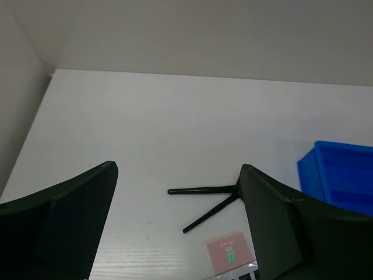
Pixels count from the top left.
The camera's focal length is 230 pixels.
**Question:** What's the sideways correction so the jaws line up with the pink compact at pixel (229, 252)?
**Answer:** 3.3 inches right.

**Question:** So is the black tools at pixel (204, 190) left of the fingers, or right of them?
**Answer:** Right.

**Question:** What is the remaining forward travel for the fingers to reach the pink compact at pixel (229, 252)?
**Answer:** 1.0 inches.

